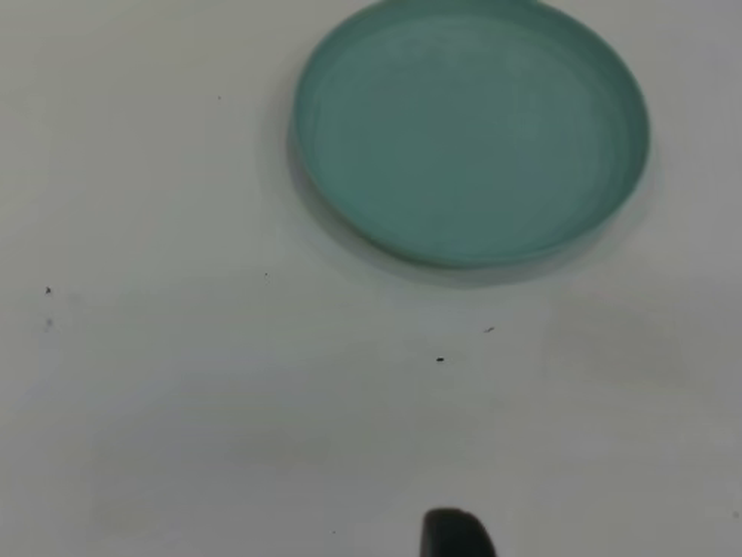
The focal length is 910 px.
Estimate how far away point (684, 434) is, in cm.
45.2
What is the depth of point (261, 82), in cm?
55.1
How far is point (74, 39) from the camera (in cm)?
56.7
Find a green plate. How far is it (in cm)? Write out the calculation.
Pixel: (472, 132)
Edge pixels: (294, 133), (647, 133)
Size in the image = 647 - 294 = 353 px
Actual size ≈ 19.8 cm
Distance from the camera = focal length * actual size / size in the image = 910 * 19.8 / 353 = 51.0 cm
